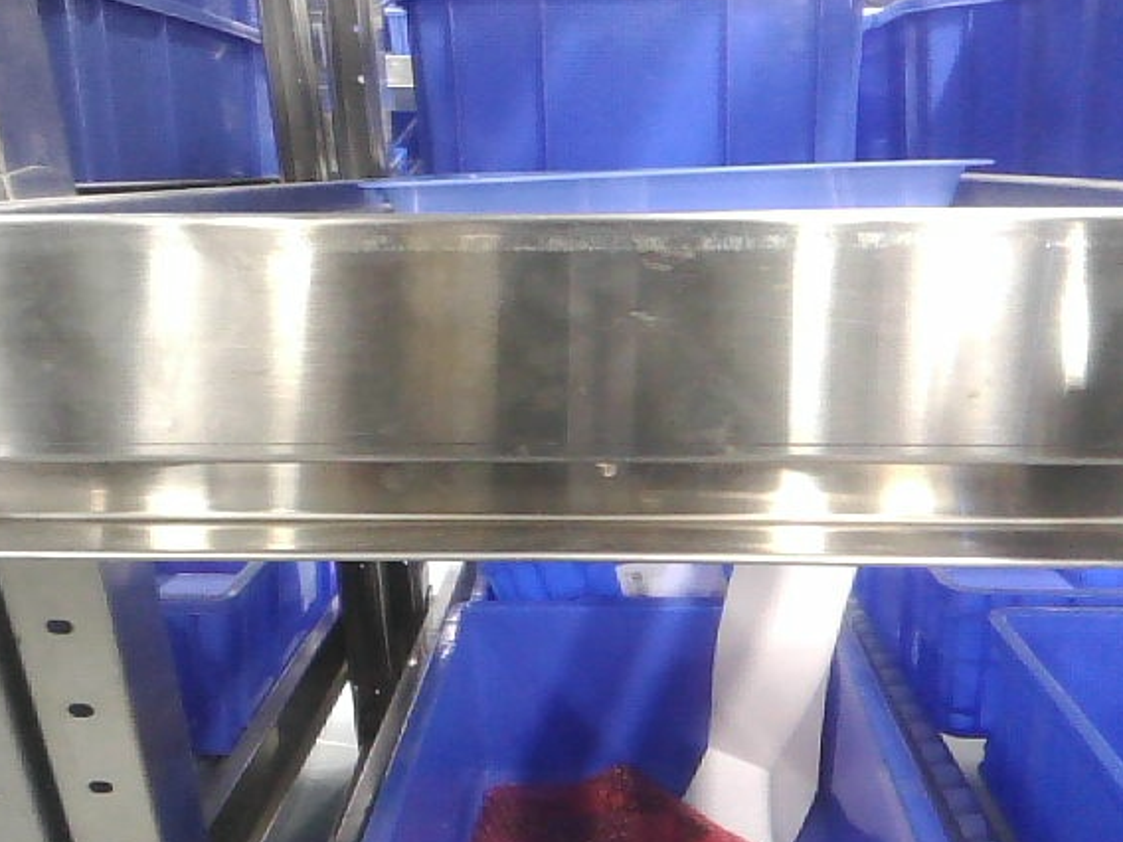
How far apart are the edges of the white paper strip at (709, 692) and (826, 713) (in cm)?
10.8
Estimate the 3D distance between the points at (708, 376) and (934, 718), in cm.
86.4
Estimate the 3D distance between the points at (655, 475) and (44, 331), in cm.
18.1
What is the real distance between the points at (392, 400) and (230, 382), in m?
0.046
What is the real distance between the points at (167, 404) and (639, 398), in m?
0.133
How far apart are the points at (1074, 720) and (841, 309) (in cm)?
61.2
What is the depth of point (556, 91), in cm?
73.7
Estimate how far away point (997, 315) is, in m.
0.260
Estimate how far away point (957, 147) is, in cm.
85.2
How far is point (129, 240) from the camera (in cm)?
26.4
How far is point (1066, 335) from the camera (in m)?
0.260
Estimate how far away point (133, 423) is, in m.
0.276
